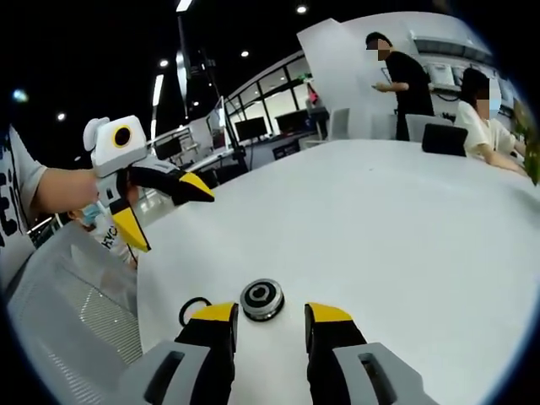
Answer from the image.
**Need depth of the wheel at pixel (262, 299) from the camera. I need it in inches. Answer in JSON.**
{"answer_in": 6.0}

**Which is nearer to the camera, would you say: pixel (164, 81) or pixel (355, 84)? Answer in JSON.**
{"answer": "pixel (355, 84)"}

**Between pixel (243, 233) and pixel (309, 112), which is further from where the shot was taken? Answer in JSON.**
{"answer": "pixel (309, 112)"}

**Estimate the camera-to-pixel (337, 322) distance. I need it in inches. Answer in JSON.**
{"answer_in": 2.9}

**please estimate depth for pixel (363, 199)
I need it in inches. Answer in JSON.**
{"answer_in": 12.1}

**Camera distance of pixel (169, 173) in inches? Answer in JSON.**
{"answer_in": 7.2}

